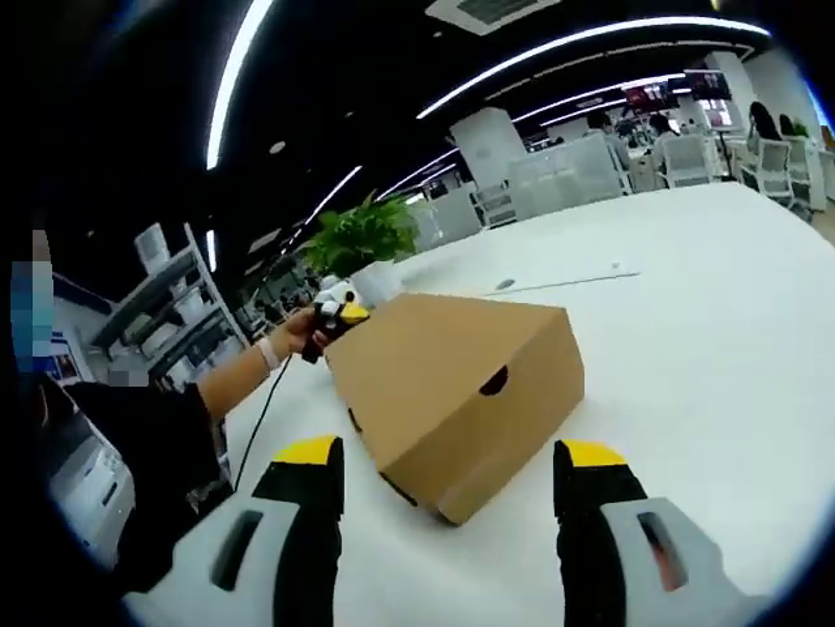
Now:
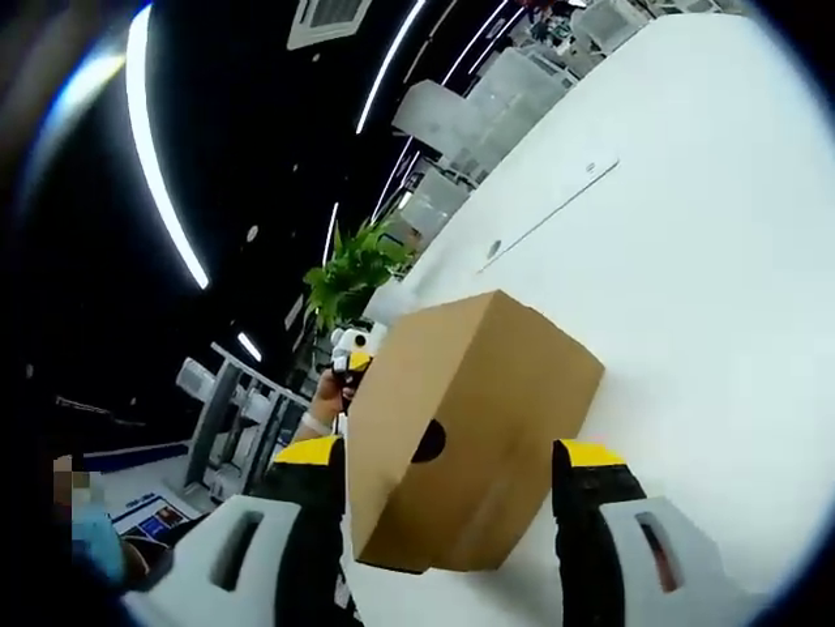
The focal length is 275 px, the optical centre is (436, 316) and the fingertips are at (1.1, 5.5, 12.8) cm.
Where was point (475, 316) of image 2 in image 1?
[540, 318]
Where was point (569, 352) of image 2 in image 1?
[575, 369]
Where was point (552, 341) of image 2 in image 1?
[571, 357]
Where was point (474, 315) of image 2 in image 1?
[539, 321]
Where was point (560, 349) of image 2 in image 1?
[572, 365]
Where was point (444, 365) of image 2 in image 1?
[502, 346]
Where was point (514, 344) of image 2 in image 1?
[555, 352]
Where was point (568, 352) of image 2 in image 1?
[574, 369]
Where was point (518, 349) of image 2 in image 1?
[555, 357]
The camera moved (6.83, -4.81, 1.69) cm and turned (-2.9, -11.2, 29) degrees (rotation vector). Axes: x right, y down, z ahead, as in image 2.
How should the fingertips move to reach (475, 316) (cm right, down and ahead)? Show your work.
Same point in image 1: (540, 318)
Lens distortion: small
Without the rotation = (540, 318) rotated by (2.9, 11.2, -29) degrees = (588, 234)
Shift in x = 588 − 475 = 113 px
Pixels from centre = 588 − 436 = 152 px
Depth = (focal length × move right − pixels from centre × move ahead) ÷ shift = (275 × 6.83 − 152 × 1.69) ÷ 113 = (1878.25 − 256.88) ÷ 113 = 1621.37 ÷ 113 = 14.3 cm
Right of the camera = (x − centre x) × depth ÷ focal length = (475 − 436) × 14.3 ÷ 275 = 2.0 cm
Down from the camera = (y − centre y) × depth ÷ focal length = (316 − 316) × 14.3 ÷ 275 = 0.0 cm
Offset = (right, down, depth) − fingertips = (2.0, 0.0, 14.3) − (1.1, 5.5, 12.8) = (0.9, -5.5, 1.5) cm
If I closed now, would that point be between the fingertips? no
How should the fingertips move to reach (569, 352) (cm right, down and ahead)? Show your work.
Same point in image 1: (575, 369)
Lens distortion: too large to triangulate
Depth ≈ 14.8 cm
Right of the camera ≈ 7.9 cm
Down from the camera ≈ 2.1 cm
Offset = (right, down, depth) − fingertips = (7.9, 2.1, 14.8) − (1.1, 5.5, 12.8) = (6.8, -3.4, 2.0) cm
If I closed now, would that point be between the fingertips? no
